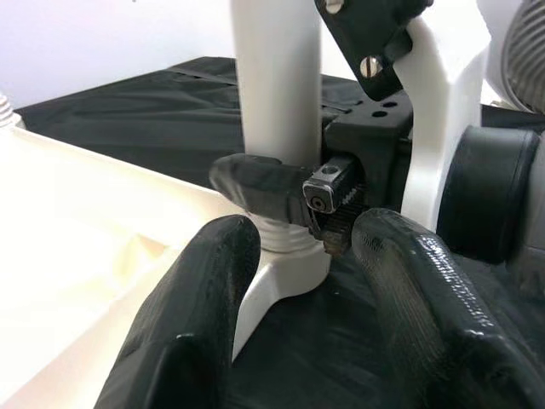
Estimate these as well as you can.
Question: As seen in the photo, which lies farther from the camera: pixel column 394, row 185 or pixel column 214, row 249?
A. pixel column 214, row 249
B. pixel column 394, row 185
Answer: B

Question: Distance from camera to pixel column 438, row 219: does it exceed 22cm?
A. No
B. Yes
Answer: A

Question: I want to know how far pixel column 214, row 249 is from pixel column 513, row 178.
A. 5.7cm
B. 2.4cm
C. 8.9cm
D. 3.7cm
Answer: C

